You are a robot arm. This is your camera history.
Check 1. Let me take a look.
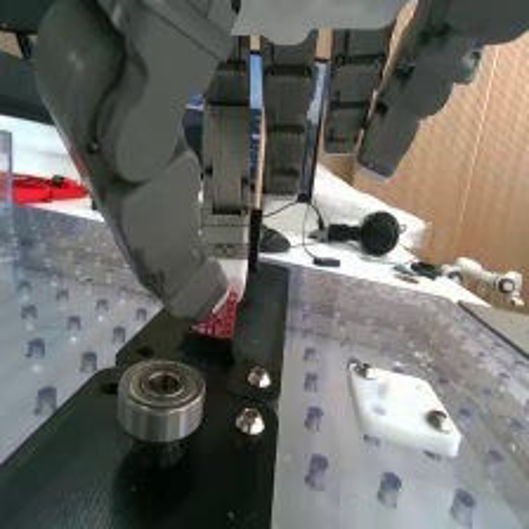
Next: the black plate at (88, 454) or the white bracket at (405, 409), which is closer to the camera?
The black plate.
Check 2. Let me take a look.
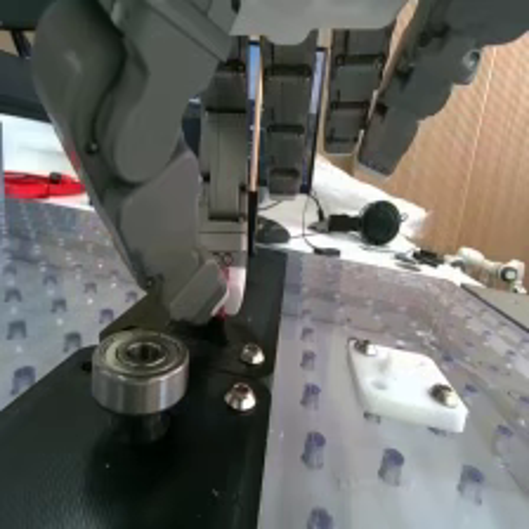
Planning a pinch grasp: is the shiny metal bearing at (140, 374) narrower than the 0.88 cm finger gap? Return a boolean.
False
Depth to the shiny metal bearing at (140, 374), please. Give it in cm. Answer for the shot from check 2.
7.5 cm.
